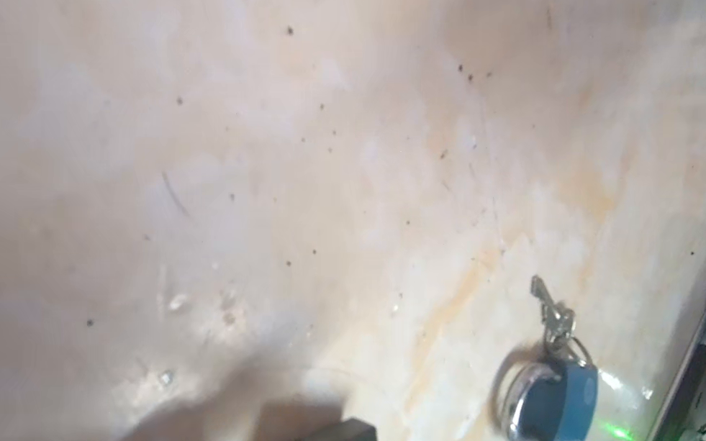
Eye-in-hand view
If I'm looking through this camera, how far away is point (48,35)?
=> about 70 millimeters
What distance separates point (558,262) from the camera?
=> about 200 millimeters
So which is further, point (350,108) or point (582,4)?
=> point (582,4)
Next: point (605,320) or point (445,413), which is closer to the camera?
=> point (445,413)
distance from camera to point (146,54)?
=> about 80 millimeters
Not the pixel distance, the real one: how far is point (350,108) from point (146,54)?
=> about 47 millimeters
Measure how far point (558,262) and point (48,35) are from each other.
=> about 186 millimeters
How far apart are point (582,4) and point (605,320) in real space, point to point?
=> about 140 millimeters
